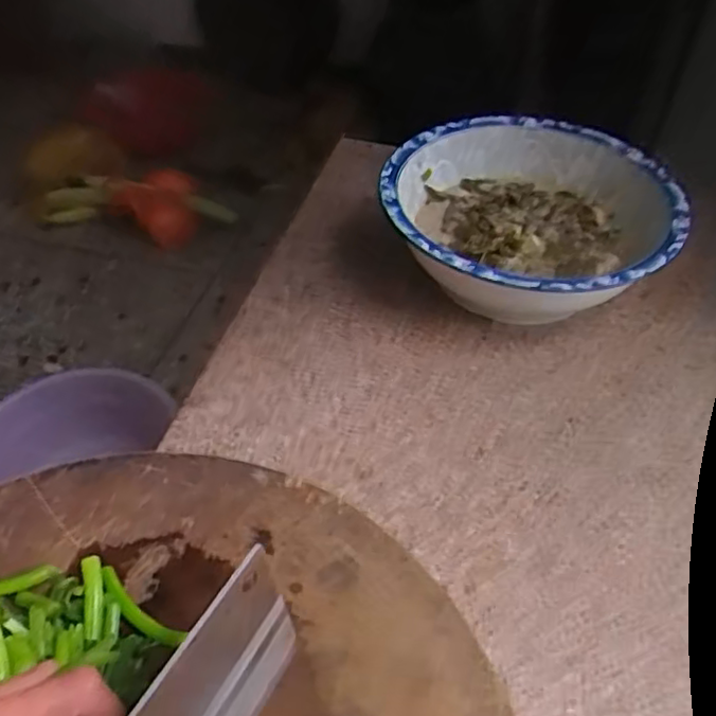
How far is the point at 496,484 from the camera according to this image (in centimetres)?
43.7

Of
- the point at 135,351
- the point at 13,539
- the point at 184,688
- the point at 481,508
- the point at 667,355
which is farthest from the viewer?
the point at 135,351

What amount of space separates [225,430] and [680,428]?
310mm

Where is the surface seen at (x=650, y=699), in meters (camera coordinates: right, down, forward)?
(0.150, 0.175, 0.346)

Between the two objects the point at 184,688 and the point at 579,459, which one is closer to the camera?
the point at 184,688

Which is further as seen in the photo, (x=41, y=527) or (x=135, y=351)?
(x=135, y=351)

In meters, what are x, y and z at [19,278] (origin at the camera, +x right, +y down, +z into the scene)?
(-0.868, -0.205, 1.734)

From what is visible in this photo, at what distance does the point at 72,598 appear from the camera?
1.057 ft

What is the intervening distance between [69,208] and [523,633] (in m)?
1.78

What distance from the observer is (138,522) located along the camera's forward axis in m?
0.37

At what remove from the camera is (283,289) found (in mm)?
556

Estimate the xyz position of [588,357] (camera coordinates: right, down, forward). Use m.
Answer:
(0.175, 0.000, 0.512)

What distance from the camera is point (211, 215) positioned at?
1.83 m

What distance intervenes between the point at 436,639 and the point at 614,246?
36.1 centimetres

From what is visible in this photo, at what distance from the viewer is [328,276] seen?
57.4cm

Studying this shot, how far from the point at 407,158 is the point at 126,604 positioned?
400mm

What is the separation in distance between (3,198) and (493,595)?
1.89 m

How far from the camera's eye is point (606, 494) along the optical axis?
0.43 m

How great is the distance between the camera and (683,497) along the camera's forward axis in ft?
1.40

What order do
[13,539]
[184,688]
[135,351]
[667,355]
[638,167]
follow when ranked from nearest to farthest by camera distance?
[184,688], [13,539], [667,355], [638,167], [135,351]

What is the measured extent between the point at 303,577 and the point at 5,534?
161 mm

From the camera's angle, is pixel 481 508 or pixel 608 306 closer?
pixel 481 508

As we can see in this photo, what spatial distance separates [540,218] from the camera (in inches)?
22.66
